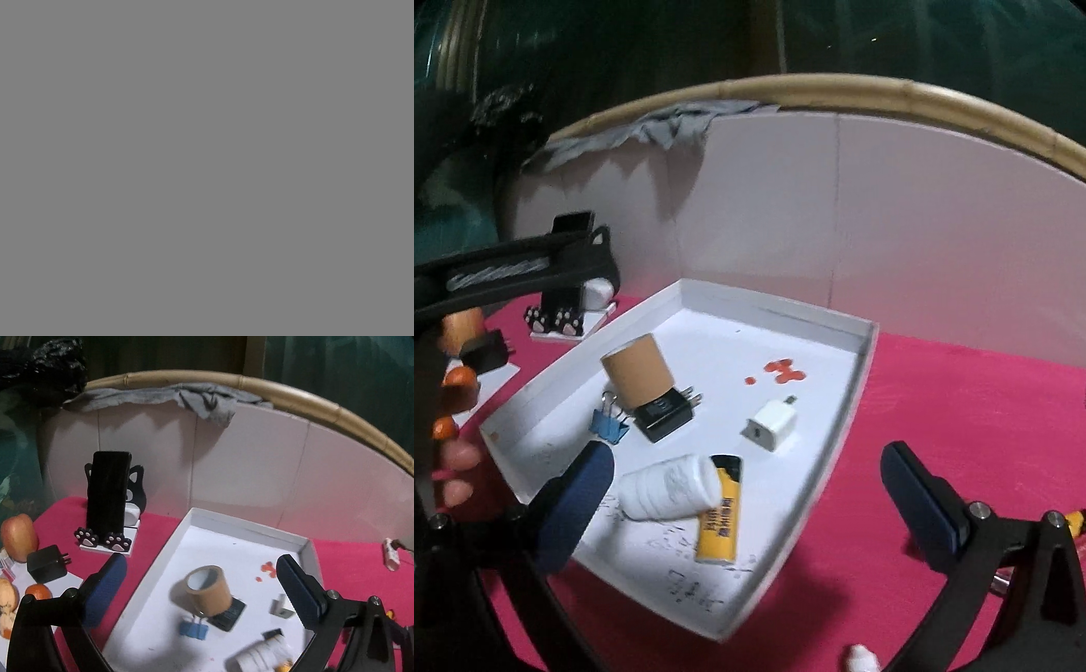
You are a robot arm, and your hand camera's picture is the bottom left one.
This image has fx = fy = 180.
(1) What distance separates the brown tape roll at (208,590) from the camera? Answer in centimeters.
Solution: The depth is 18.3 cm.
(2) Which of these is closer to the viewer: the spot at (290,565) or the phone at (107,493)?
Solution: Looks like the spot at (290,565).
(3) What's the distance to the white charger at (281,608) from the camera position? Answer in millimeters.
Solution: 206 mm, roughly.
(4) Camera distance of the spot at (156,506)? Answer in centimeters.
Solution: Estimated at 36.9 cm.
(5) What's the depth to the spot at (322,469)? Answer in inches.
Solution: Depth: 11.9 in.
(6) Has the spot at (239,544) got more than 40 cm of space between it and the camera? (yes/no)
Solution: no
